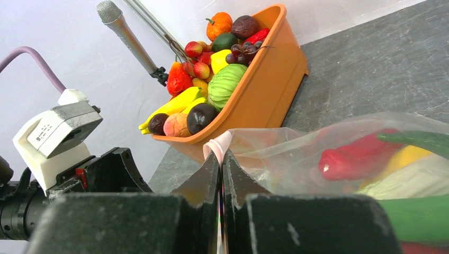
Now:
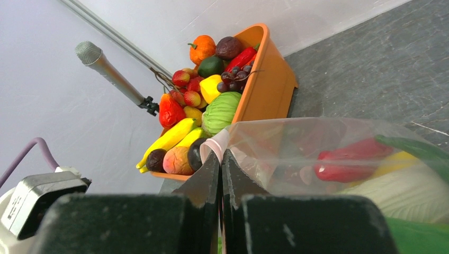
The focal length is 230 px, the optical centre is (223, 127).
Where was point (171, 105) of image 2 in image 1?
[180, 73]
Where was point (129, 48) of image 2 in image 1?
[151, 22]
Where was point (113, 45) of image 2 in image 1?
[135, 16]
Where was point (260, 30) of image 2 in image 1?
[277, 10]
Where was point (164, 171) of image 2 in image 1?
[164, 133]
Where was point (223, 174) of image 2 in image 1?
on the gripper
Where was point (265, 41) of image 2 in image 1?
[280, 20]
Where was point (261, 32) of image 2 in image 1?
[278, 12]
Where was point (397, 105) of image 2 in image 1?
[403, 96]
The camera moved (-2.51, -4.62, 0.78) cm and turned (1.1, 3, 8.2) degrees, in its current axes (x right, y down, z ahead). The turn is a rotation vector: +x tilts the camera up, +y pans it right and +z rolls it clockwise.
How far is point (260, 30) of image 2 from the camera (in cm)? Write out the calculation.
Match in image 1: (277, 10)
Lens distortion: small
With the camera's turn undone = (277, 10) rotated by (-1.1, -3, -8.2) degrees = (247, 11)
Parallax in y = 11 − 30 = -19 px
Pixels from centre = 11 − 127 = -116 px
Depth = (focal length × move down − pixels from centre × move ahead) / parallax = (230 × (-4.62) − (-116) × 0.78) / (-19) = (-1062.6 − (-90.48)) / (-19) = -972.12 / (-19) = 51.2 cm
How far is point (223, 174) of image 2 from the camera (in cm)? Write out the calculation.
Match in image 1: it moves with the camera, so can't triangulate
Depth by eye ≈ 10.3 cm
